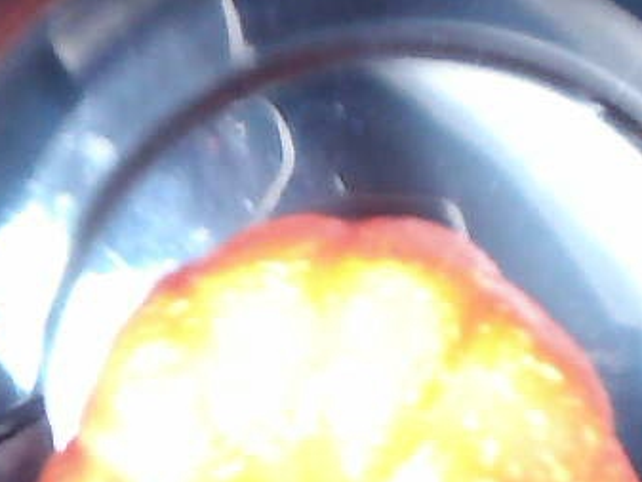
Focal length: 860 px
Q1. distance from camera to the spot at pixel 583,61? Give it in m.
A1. About 0.154 metres.

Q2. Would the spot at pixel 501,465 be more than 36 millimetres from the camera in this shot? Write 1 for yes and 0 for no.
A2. 1

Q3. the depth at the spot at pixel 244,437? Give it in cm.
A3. About 9.0 centimetres.

